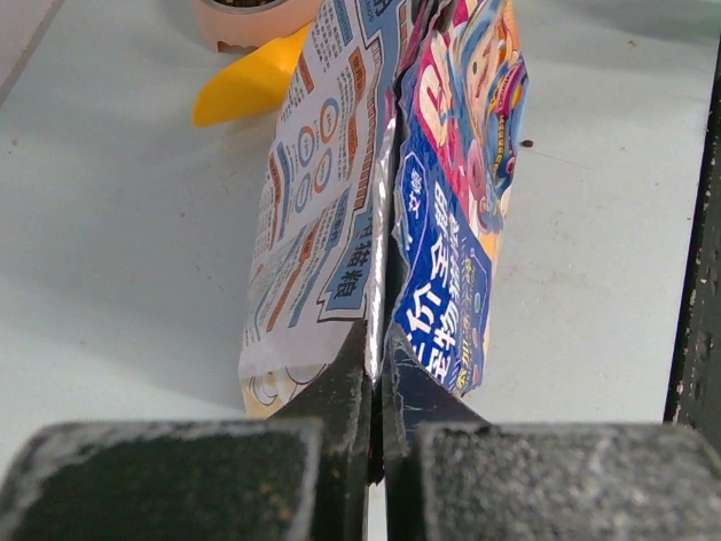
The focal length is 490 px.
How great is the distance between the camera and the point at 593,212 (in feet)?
1.42

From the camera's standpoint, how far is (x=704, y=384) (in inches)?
14.89

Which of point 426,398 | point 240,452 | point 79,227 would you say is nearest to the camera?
point 240,452

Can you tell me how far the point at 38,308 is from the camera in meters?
0.47

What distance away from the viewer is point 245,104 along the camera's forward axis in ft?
1.54

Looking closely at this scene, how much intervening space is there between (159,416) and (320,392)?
38.7cm

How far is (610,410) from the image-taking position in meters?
0.38

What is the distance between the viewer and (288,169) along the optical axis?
0.32 meters

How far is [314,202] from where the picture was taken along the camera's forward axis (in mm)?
266

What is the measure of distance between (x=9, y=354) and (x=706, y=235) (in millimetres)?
633

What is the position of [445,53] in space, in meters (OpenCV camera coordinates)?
(0.035, -0.089, 0.200)

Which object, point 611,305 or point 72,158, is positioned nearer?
point 611,305

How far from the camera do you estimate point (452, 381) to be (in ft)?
0.72

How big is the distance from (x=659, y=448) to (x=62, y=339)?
20.40 inches

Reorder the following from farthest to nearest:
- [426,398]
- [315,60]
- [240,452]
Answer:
[315,60], [426,398], [240,452]

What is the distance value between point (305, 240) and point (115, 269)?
30.3 centimetres

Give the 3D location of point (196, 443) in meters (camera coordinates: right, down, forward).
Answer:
(-0.011, 0.012, 0.034)

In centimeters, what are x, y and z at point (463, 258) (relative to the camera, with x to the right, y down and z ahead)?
(5.1, -0.6, 23.8)

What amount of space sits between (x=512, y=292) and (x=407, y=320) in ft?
0.89

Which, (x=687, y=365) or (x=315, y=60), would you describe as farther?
(x=687, y=365)

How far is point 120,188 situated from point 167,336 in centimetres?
16.3

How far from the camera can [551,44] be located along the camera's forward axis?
19.34 inches

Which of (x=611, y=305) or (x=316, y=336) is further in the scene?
(x=611, y=305)
